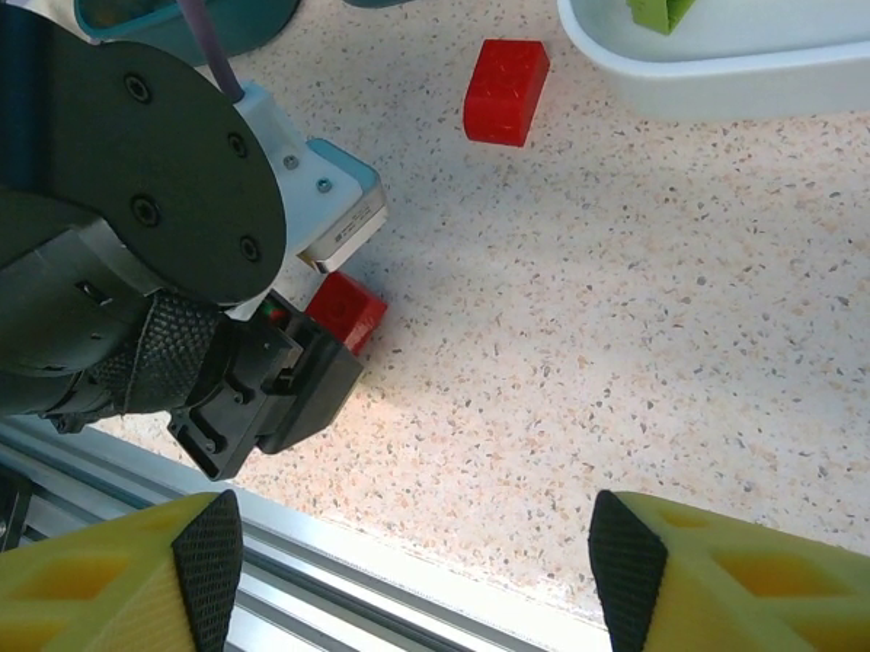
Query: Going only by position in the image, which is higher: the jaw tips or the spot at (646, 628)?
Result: the jaw tips
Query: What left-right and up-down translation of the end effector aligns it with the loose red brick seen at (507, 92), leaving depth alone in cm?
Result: right 4.7 cm, then up 4.4 cm
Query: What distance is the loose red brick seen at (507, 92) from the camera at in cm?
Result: 27.9 cm
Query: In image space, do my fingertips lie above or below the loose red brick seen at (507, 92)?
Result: below
